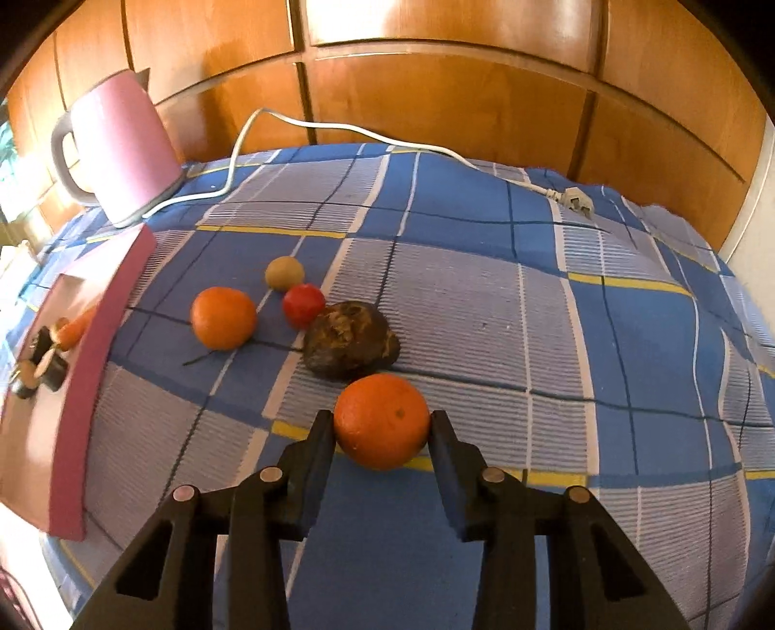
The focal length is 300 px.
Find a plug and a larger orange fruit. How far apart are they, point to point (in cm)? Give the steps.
Plug: at (574, 197), depth: about 22.9 cm
Larger orange fruit: at (380, 414), depth: about 9.8 cm
Offset in the image plane: about 25.7 cm
Depth offset = 22.9 - 9.8 = 13.1 cm
Total distance = sqrt(offset in the image plane^2 + depth offset^2) = sqrt(25.7^2 + 13.1^2) = 28.8 cm
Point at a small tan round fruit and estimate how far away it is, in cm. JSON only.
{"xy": [284, 274], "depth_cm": 17.6}
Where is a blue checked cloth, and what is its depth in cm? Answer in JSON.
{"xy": [601, 353], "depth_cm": 15.3}
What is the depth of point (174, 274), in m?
0.208
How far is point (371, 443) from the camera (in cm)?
9.7
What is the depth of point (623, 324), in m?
0.166
